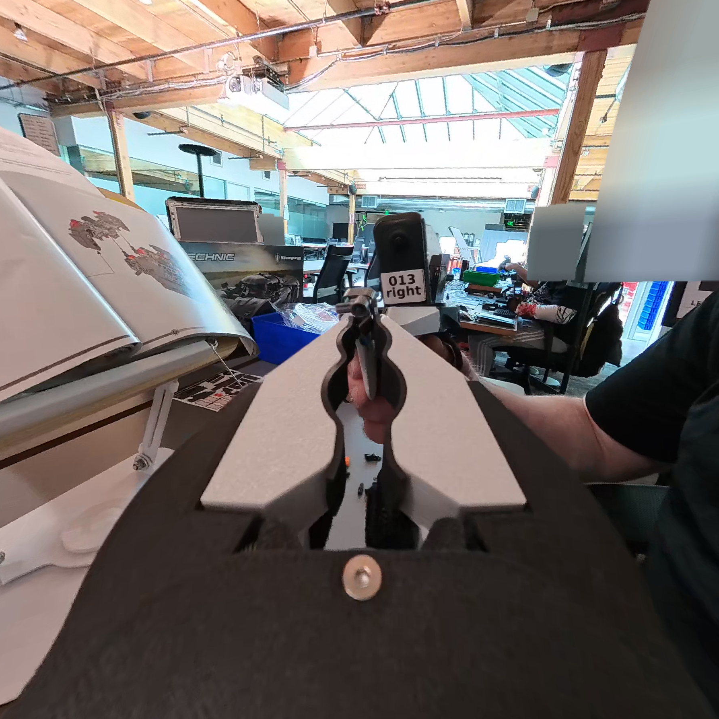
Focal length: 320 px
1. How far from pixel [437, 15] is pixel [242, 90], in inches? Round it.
Straight line: 92 inches.
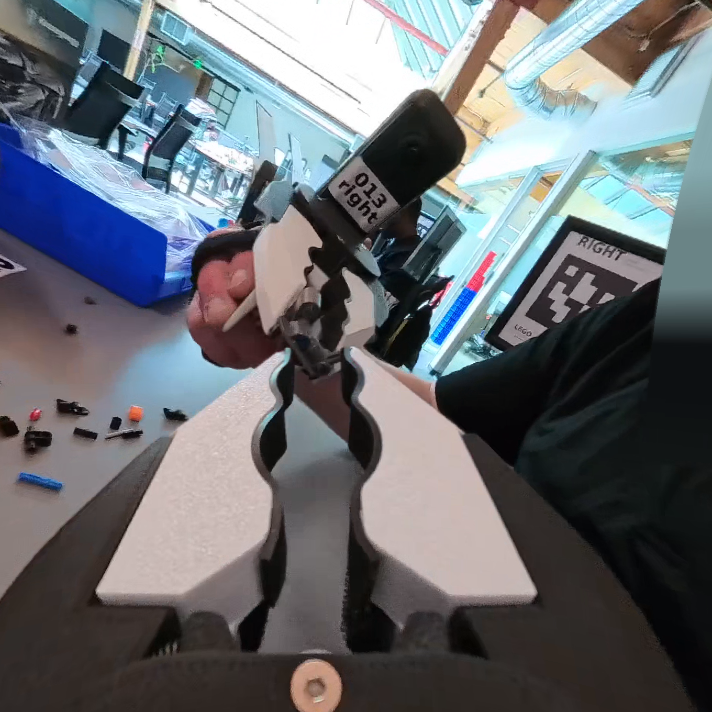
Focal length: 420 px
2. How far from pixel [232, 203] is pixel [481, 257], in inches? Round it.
Straight line: 114 inches.
